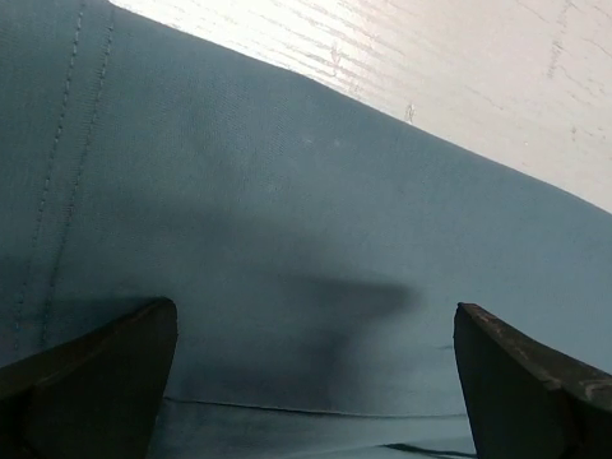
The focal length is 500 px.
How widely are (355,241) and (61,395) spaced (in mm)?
99

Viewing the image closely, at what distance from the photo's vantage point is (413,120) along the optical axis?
17.0 cm

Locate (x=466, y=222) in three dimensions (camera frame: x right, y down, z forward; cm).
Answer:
(5.9, -0.3, 18.3)

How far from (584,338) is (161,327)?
0.652ft

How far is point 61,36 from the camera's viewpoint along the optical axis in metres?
0.122

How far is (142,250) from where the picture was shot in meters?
0.139

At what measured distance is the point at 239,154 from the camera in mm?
141

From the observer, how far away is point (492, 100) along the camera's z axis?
0.180 meters

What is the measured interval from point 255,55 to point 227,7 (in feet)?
0.047

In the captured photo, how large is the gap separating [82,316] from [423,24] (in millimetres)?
136

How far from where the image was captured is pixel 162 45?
0.129 metres

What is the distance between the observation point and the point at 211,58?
5.28 inches

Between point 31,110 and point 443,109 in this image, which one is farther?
point 443,109

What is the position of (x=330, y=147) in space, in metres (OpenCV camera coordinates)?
(0.008, -0.025, 0.153)

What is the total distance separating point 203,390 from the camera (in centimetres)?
16.0

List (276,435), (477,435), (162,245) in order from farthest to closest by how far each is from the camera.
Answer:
(276,435)
(162,245)
(477,435)

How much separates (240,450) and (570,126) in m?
0.176

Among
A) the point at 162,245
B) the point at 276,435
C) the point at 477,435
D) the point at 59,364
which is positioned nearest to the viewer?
the point at 59,364

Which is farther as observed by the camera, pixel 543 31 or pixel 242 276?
pixel 543 31

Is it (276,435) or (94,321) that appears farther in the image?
(276,435)

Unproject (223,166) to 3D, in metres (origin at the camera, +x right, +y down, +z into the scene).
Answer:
(-0.022, -0.017, 0.140)

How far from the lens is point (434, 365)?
19.5 cm

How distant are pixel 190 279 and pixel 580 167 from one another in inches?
6.52
